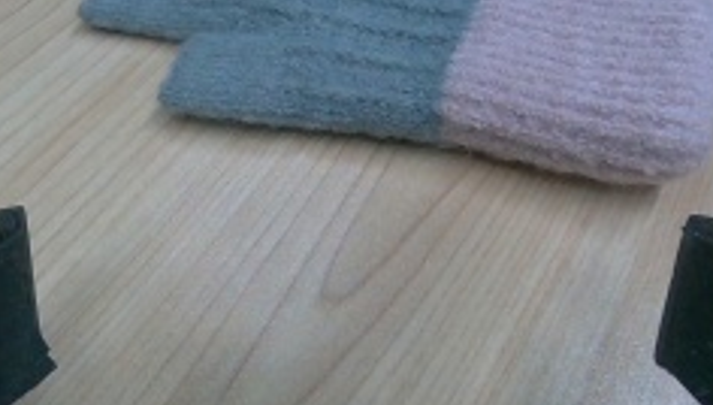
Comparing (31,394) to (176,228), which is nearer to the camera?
(31,394)

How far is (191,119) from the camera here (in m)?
0.16

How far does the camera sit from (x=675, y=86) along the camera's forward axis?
135 millimetres

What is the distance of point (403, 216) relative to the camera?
14.0cm

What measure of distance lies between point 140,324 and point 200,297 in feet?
0.04

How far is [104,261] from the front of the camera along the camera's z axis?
131mm

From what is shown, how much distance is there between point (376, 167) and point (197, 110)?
4.3 cm

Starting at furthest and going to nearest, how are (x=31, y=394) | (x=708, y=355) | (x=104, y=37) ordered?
(x=104, y=37) > (x=31, y=394) > (x=708, y=355)

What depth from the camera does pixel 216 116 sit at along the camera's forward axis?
15.0 centimetres

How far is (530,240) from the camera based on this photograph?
137mm

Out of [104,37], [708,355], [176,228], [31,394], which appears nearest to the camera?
[708,355]

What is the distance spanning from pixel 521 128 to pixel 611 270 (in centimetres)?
3.3

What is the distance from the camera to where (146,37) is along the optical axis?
175mm

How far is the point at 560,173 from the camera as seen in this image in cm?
14.8

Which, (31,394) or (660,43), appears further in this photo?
(660,43)

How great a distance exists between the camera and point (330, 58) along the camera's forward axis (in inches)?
5.98

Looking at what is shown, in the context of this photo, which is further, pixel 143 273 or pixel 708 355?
pixel 143 273

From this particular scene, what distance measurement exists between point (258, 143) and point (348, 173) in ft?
0.07

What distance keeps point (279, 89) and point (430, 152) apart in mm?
37

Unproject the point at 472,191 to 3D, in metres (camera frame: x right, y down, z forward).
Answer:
(0.025, -0.002, 0.144)

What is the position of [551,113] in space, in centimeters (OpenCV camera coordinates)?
(3.9, -1.8, 13.6)

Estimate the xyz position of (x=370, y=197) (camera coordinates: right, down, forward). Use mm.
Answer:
(3, -1, 143)

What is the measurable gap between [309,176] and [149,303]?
0.146 feet
